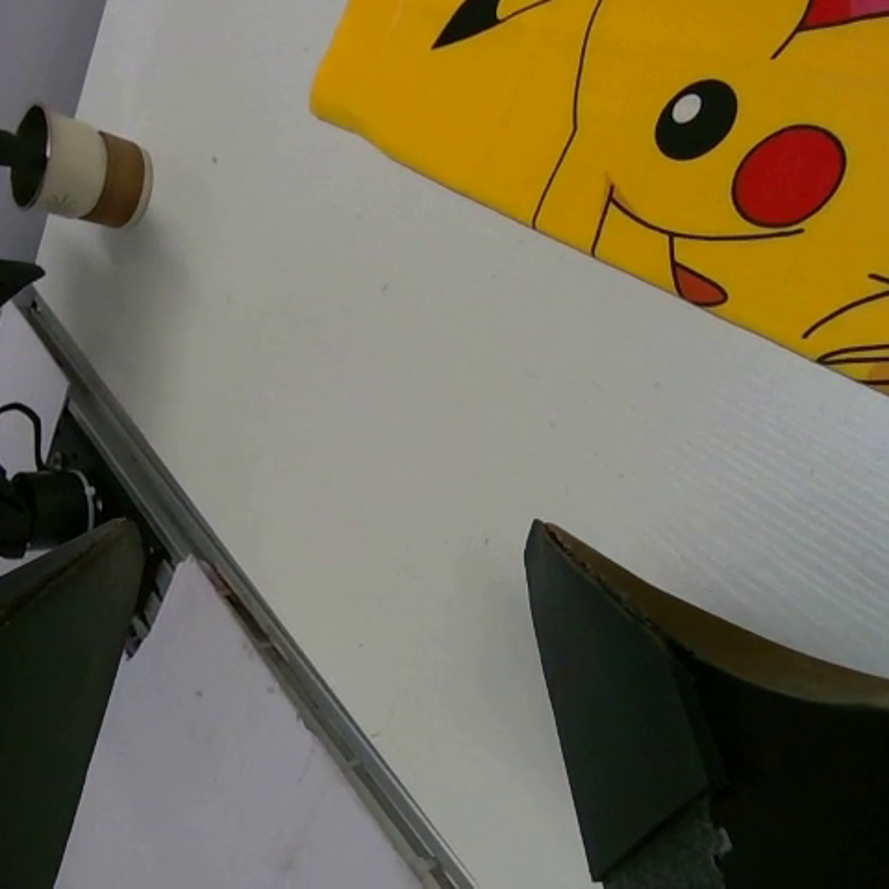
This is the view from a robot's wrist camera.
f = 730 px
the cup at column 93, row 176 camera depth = 53.4 centimeters
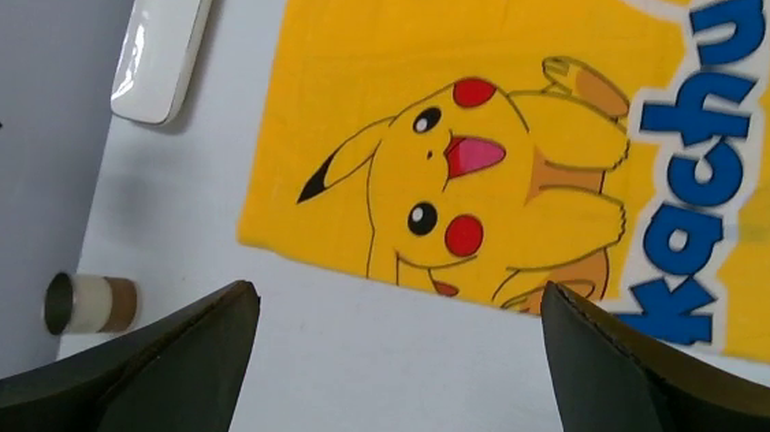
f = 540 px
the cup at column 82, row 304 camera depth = 60.6 centimeters
